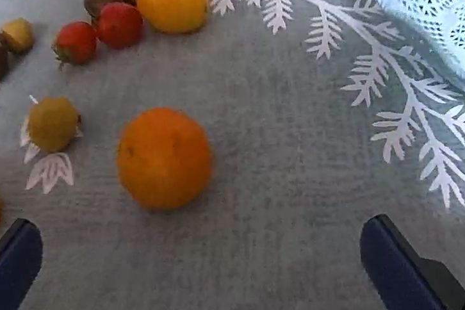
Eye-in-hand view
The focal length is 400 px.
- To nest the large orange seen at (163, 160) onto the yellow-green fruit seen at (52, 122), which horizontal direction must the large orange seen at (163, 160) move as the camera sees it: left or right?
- left
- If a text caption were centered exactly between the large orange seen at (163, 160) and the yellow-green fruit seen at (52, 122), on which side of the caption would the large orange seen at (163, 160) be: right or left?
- right
